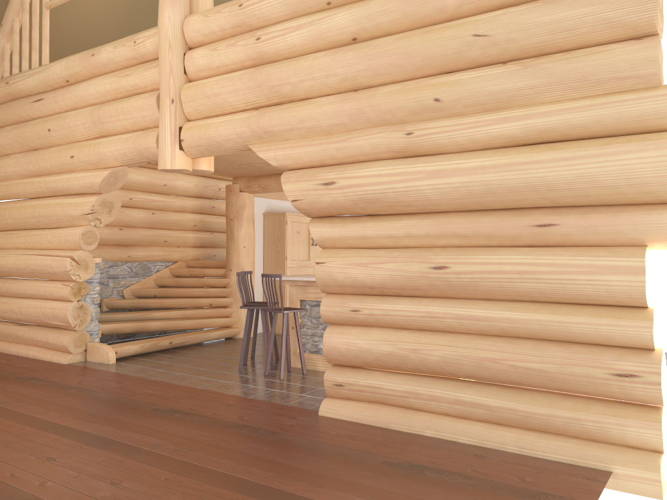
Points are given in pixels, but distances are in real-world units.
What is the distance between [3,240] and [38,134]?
2.00 metres

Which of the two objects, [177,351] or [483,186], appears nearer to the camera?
[483,186]

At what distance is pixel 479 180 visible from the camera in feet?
15.7

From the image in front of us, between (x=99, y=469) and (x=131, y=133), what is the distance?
4.74 meters

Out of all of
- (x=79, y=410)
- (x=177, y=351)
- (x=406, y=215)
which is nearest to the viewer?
(x=406, y=215)

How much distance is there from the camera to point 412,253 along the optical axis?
17.1 ft

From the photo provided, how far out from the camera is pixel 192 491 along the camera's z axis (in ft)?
12.4

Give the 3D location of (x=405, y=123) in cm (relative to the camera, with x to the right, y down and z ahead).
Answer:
(67, -117, 534)

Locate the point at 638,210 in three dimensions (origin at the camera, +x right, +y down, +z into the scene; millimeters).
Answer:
(2257, -291, 4272)

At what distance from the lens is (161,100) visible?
7020mm

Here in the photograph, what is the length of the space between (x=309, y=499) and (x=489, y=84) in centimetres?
347

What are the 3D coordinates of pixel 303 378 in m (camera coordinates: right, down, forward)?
(-0.37, 1.62, 7.30)

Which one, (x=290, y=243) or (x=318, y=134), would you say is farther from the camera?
(x=290, y=243)

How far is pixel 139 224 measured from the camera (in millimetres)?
10664

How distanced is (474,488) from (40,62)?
10.4 meters

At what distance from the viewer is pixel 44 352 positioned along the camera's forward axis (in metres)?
8.56

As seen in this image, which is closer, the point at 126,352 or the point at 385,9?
the point at 385,9

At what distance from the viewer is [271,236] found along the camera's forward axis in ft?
38.0

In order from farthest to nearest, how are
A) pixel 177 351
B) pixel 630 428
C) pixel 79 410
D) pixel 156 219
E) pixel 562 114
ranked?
1. pixel 156 219
2. pixel 177 351
3. pixel 79 410
4. pixel 562 114
5. pixel 630 428

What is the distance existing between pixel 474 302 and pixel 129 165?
16.6ft

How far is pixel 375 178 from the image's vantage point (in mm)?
5347

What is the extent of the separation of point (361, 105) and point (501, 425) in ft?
10.2

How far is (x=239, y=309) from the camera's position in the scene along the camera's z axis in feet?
35.8
